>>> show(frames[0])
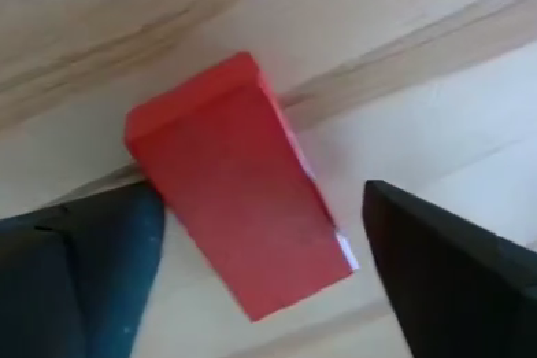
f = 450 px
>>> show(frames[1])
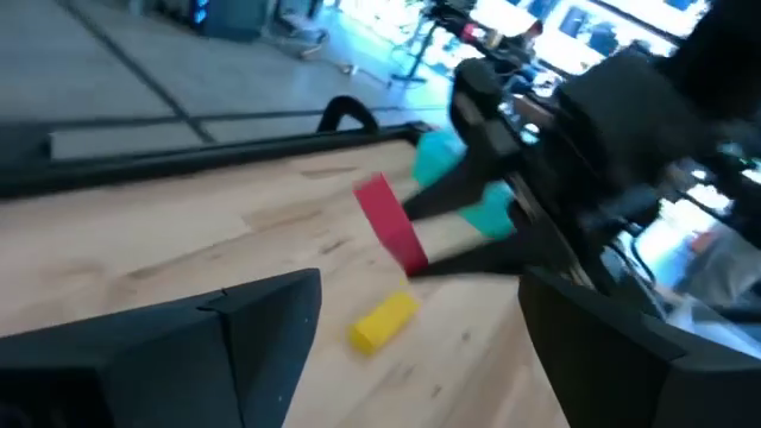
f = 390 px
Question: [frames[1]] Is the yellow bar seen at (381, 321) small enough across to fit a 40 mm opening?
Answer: Yes.

